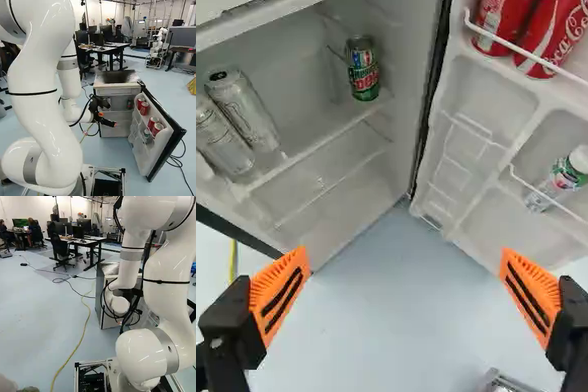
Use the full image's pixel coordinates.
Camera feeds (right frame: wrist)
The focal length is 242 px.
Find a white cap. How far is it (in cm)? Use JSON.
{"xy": [587, 159], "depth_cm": 32.6}
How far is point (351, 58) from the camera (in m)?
0.47
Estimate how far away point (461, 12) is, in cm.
28.1
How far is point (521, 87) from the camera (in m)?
0.32
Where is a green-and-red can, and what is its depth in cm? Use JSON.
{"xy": [363, 70], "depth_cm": 48.4}
